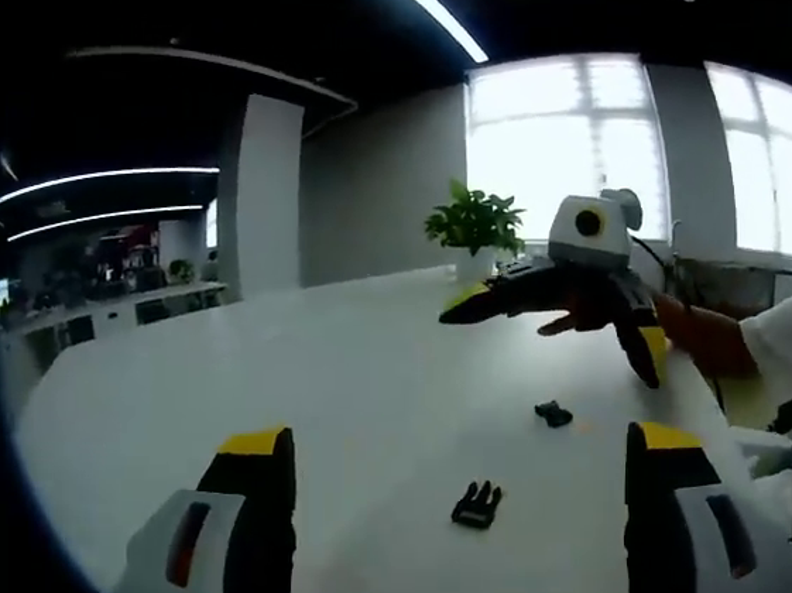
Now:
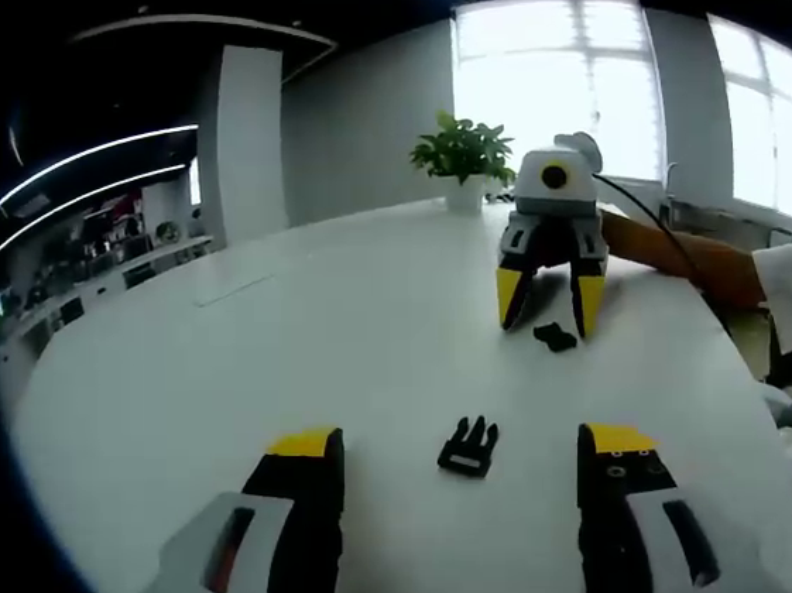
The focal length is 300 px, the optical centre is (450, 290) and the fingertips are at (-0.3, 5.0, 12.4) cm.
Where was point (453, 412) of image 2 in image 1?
[463, 477]
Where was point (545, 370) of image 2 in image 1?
[545, 440]
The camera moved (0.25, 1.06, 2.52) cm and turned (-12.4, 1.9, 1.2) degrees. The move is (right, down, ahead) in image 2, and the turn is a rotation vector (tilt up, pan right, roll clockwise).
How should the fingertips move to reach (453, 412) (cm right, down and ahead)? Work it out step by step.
Match in image 1: (463, 477)
Lens distortion: too large to triangulate
Depth by eye ≈ 14.3 cm
Right of the camera ≈ 0.2 cm
Down from the camera ≈ 6.2 cm
From the fingertips = (right, down, depth) − fingertips = (0.2, 6.2, 14.3) − (-0.3, 5.0, 12.4) = (0.5, 1.2, 1.9) cm
Would closing now pinch that exact spot? no
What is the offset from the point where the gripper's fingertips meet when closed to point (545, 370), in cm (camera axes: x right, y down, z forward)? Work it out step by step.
Match in image 1: (545, 440)
Lens distortion: too large to triangulate
Depth by eye ≈ 17.0 cm
Right of the camera ≈ 5.7 cm
Down from the camera ≈ 4.8 cm
From the fingertips = (right, down, depth) − fingertips = (5.7, 4.8, 17.0) − (-0.3, 5.0, 12.4) = (6.0, -0.2, 4.6) cm
Would closing now pinch that exact spot? no
